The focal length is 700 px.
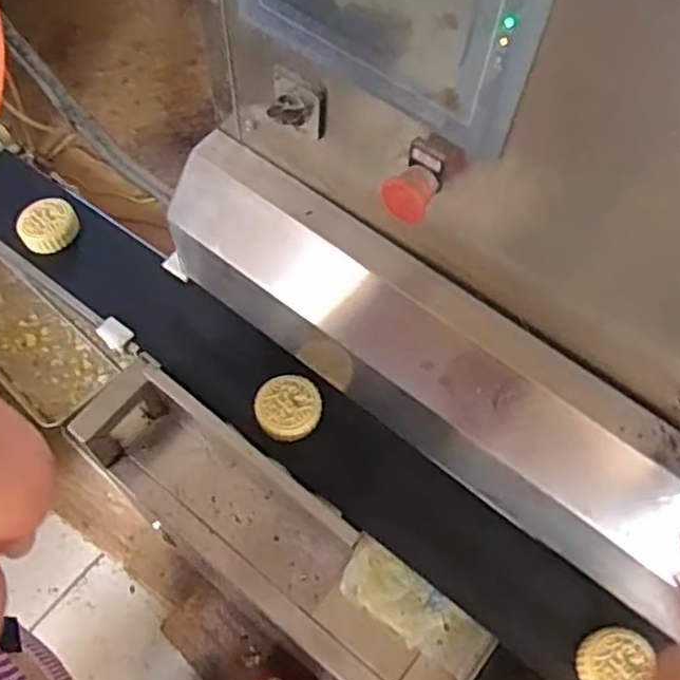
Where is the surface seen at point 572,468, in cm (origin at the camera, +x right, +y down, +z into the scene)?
(18.8, 10.4, 57.1)

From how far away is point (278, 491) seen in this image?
834 mm

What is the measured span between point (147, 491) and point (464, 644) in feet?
1.35

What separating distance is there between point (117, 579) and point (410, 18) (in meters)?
1.24

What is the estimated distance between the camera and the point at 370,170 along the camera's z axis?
0.60 m

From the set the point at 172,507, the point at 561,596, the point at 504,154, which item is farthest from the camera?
the point at 172,507

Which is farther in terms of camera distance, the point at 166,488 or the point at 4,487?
the point at 166,488

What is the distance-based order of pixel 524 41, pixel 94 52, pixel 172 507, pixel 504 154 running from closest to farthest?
pixel 524 41, pixel 504 154, pixel 172 507, pixel 94 52

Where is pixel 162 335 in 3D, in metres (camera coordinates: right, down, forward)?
(-0.218, -0.005, 0.853)

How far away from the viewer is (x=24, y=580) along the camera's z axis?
1.33 metres

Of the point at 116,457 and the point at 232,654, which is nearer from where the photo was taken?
the point at 116,457

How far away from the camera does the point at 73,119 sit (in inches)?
62.03

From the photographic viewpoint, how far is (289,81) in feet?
1.82

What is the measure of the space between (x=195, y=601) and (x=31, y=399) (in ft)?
1.84

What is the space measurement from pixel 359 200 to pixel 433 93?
17.0cm

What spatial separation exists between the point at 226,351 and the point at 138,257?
7.18 inches

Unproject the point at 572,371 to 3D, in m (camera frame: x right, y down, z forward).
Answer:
(0.187, 0.026, 0.574)

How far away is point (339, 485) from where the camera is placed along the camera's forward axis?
766 millimetres

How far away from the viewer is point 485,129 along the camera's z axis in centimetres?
46.5

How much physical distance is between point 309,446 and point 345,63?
0.41m

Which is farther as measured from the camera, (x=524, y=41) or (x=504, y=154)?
(x=504, y=154)

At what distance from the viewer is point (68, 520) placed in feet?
4.70

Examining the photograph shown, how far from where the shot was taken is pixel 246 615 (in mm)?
1333
